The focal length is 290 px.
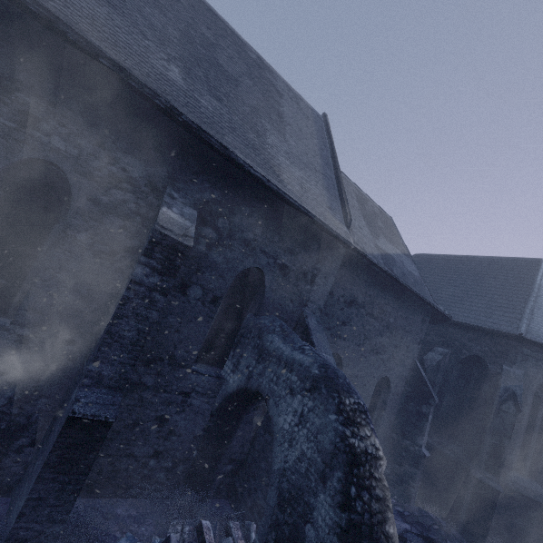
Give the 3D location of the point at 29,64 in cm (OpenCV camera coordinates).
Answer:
(-379, -324, 462)

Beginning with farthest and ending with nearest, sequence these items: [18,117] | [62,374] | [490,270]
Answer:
[490,270]
[62,374]
[18,117]

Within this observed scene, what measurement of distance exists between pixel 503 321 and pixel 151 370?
43.9 feet

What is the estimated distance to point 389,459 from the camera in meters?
10.7

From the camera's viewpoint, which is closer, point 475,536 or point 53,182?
point 53,182

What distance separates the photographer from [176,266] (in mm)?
4988

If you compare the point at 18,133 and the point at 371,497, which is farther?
the point at 18,133

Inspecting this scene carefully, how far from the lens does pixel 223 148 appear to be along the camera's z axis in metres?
5.84

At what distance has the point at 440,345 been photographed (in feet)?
43.3

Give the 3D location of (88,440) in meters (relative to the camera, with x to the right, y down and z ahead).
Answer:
(-2.62, 2.43, 4.21)

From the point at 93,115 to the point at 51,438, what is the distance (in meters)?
5.23

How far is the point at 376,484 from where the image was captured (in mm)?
3580

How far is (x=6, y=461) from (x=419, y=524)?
10.6 metres

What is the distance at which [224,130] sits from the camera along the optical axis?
655cm

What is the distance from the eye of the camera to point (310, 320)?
7664mm

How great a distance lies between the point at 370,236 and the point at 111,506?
10.3 meters

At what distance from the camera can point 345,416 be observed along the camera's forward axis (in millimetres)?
3963

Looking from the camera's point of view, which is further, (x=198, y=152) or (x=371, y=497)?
(x=198, y=152)

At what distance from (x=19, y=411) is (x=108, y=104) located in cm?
544

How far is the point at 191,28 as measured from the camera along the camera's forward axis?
805 centimetres

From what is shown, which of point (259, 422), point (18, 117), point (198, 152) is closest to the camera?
point (18, 117)

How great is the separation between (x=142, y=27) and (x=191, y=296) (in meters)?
5.87

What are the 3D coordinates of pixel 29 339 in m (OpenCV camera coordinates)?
(-4.00, 1.12, 4.88)
